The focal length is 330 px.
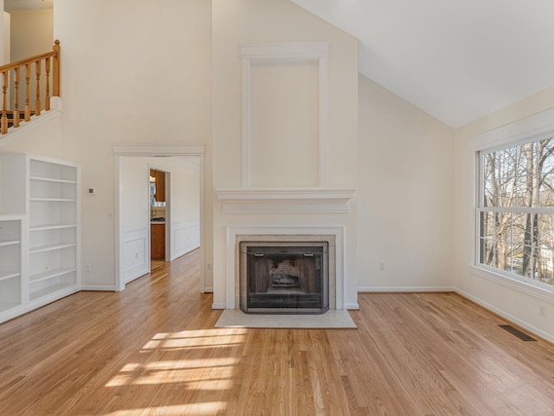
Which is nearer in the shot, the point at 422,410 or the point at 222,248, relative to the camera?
the point at 422,410

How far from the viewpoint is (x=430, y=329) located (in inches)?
133

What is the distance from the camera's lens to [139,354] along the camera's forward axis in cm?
289

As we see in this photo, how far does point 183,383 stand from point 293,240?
6.65 feet

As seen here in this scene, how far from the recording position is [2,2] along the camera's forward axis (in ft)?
17.0

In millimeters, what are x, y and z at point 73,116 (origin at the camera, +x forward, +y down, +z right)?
(5066, -1385, -3075)

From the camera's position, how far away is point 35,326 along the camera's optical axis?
355 centimetres

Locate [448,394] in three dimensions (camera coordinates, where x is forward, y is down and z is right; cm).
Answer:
(224, 127, 117)

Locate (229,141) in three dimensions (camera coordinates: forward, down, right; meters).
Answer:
(4.08, -0.82, -0.59)

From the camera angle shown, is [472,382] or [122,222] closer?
[472,382]

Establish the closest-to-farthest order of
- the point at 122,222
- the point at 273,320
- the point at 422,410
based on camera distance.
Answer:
1. the point at 422,410
2. the point at 273,320
3. the point at 122,222

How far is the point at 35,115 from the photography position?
4702 millimetres

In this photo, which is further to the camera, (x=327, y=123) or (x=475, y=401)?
(x=327, y=123)

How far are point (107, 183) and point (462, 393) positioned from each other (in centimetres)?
505

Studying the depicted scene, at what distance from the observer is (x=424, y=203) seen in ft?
15.9

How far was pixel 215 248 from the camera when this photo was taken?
4.08m

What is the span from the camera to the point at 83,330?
343cm

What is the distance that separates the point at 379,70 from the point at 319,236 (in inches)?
94.9

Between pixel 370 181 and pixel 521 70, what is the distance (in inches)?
87.4

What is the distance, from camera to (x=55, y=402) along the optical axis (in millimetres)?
2194

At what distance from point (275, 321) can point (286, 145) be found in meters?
2.08

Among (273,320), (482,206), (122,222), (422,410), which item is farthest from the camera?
(122,222)

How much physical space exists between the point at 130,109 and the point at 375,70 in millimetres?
3611
